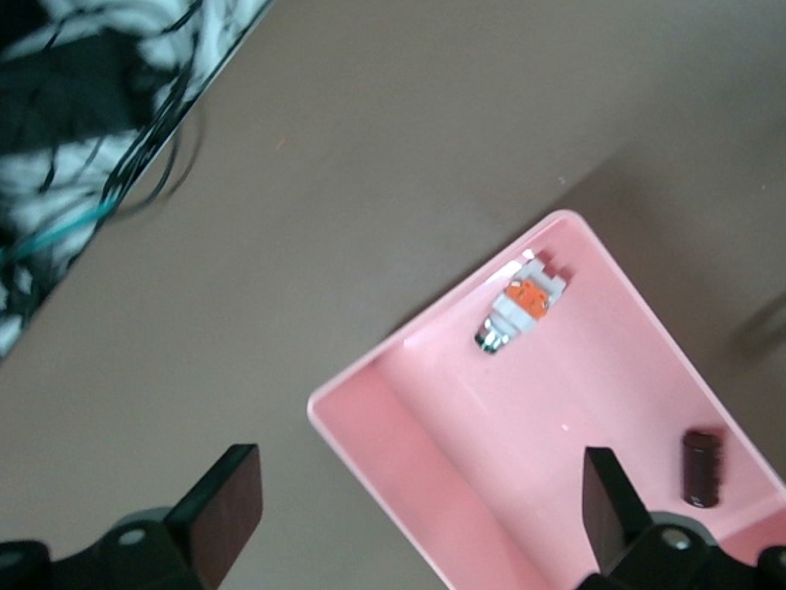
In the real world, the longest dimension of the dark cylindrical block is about 6.0 centimetres.
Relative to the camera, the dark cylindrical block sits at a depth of 43.0 centimetres.
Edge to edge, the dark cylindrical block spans 2.8 centimetres.
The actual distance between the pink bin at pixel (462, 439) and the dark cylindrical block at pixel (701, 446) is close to 19.7 centimetres.
